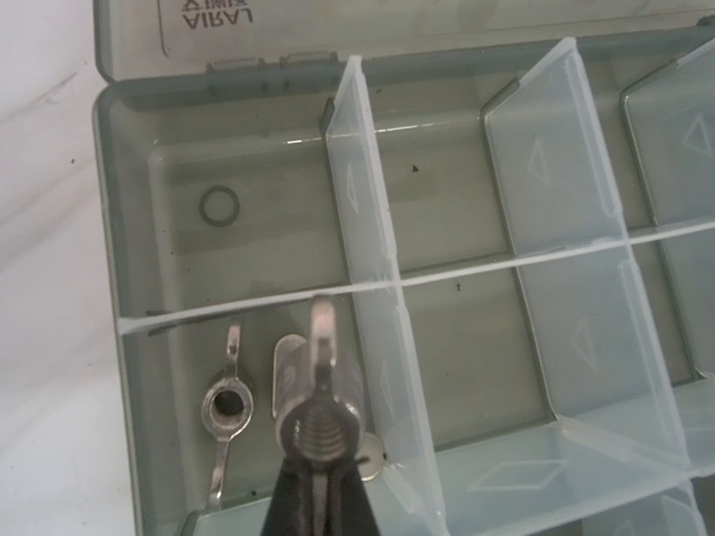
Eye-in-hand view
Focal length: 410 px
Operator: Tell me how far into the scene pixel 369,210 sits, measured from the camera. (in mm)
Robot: Approximately 123mm.
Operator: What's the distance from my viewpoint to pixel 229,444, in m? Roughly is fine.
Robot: 0.15m, roughly.
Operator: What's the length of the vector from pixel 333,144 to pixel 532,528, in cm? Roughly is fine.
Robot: Just about 13cm.
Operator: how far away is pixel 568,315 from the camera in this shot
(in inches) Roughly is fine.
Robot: Approximately 6in.
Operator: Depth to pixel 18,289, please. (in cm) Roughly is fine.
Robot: The depth is 14cm.
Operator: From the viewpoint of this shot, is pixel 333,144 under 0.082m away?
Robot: No.
